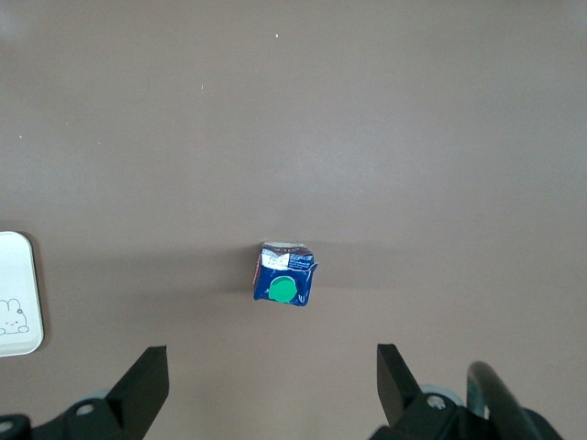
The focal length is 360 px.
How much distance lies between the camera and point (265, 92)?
0.618 metres

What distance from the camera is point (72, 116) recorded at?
612mm

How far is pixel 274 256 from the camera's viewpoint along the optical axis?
434 millimetres

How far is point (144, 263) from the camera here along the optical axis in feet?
2.076

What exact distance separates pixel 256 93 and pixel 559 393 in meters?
0.796

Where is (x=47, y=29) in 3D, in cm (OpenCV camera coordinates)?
(-42.3, -32.7, 60.0)

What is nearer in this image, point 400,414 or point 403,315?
point 400,414

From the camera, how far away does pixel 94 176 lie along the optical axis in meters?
0.620

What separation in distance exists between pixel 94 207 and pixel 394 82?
575 mm

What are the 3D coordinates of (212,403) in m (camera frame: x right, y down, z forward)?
(-0.154, 0.339, 0.654)

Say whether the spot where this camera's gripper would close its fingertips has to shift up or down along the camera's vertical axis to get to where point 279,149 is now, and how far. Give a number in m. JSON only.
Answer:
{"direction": "up", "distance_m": 0.186}

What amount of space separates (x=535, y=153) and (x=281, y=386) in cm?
63.0

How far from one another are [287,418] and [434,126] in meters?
0.599

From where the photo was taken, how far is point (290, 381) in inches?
25.79

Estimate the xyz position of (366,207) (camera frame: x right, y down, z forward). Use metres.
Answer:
(0.127, -0.025, 0.636)

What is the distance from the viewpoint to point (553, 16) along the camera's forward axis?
24.42 inches

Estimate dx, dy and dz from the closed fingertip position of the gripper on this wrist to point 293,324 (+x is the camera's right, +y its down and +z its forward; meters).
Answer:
(0.008, 0.129, 0.484)

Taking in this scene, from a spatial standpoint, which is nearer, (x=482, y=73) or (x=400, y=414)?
(x=400, y=414)

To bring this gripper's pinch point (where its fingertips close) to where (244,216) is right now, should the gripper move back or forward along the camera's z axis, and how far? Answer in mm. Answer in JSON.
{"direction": "forward", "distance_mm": 468}

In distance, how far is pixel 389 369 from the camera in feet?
0.430

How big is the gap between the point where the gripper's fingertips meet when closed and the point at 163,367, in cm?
4.7

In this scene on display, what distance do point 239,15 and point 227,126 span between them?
0.625 ft

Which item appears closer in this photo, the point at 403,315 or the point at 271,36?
the point at 271,36

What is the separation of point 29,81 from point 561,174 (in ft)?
3.137

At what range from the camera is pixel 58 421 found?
0.341ft
